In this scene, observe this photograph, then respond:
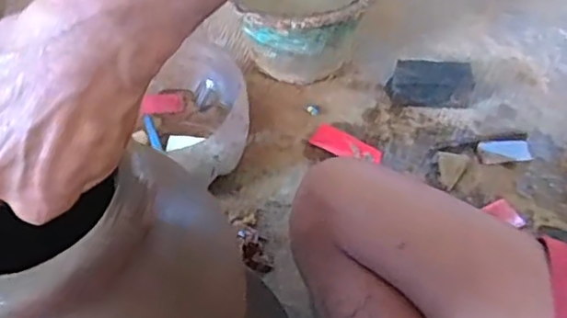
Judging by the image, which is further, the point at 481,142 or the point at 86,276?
the point at 481,142

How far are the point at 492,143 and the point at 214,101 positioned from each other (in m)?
0.416

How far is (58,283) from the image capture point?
31.6cm

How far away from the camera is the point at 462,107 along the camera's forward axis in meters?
0.937

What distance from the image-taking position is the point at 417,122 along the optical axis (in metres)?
0.920

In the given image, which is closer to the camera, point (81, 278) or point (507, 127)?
point (81, 278)

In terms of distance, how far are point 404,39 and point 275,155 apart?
1.076 ft

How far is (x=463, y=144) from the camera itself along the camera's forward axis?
34.50 inches

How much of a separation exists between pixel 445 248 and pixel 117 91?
42.6cm

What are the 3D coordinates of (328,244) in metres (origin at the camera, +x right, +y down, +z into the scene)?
(0.046, 0.088, 0.620)

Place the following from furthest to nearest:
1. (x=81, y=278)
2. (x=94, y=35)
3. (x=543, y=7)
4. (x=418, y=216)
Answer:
(x=543, y=7), (x=418, y=216), (x=81, y=278), (x=94, y=35)

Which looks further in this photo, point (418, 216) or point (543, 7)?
point (543, 7)

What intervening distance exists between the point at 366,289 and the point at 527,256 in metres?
0.163

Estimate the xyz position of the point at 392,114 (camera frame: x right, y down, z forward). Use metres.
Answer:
(0.169, -0.069, 0.932)

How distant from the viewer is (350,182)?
0.635 metres

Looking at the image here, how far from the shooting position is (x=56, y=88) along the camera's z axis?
0.273 meters

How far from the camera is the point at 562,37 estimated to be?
103.8 cm

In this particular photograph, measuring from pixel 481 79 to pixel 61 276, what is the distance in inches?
33.02

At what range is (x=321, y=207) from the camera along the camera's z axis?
630mm

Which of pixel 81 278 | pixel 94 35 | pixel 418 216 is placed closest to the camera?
pixel 94 35

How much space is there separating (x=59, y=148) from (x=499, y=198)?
68.4 centimetres

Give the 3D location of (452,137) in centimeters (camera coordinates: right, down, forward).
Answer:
(25.4, -3.3, 90.8)

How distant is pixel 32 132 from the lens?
27.9cm
